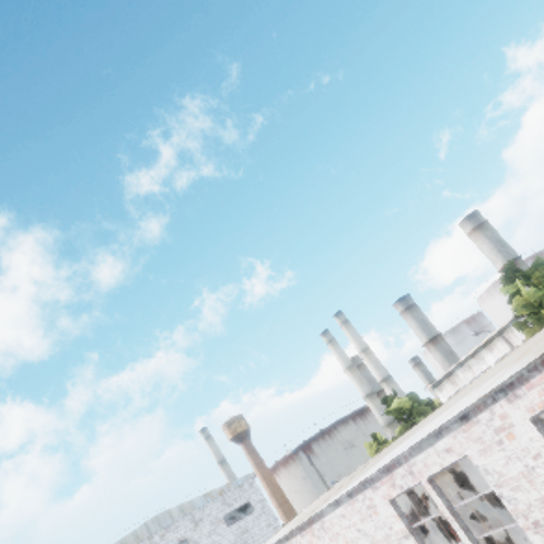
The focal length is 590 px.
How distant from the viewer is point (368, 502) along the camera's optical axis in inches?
627

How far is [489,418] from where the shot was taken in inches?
452

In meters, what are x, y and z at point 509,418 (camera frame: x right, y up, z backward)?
(4.33, -2.78, -11.07)

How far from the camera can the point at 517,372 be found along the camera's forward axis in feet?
33.7

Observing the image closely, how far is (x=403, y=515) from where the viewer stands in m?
15.0

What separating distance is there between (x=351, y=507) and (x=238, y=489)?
37397mm

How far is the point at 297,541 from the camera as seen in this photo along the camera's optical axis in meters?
20.5

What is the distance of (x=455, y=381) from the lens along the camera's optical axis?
60.3 m

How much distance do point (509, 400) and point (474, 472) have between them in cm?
764

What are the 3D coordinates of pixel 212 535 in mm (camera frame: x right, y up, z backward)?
(-5143, -22572, -48574)

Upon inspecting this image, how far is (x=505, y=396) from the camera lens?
36.0 feet

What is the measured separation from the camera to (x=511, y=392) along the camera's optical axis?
10857 millimetres

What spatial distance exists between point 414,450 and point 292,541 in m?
9.61

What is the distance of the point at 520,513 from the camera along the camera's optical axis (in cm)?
1156

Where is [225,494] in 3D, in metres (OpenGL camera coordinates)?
(-4.22, -19.92, -50.89)
